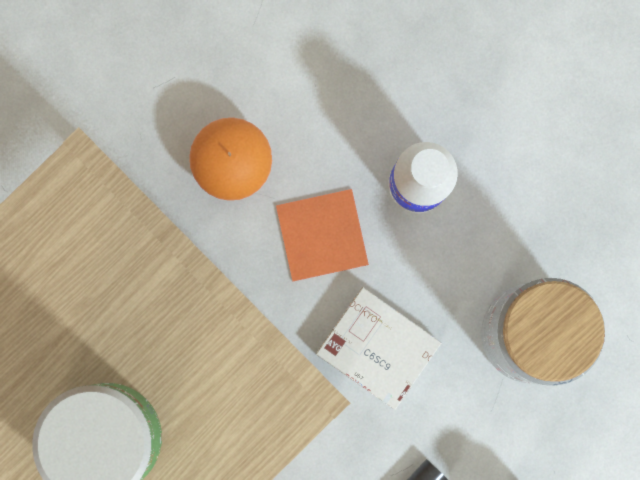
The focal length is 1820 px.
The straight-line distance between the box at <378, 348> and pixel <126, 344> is 1.1 feet.
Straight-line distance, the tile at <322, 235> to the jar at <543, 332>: 0.8 feet.
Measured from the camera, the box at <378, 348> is 5.0 feet away.
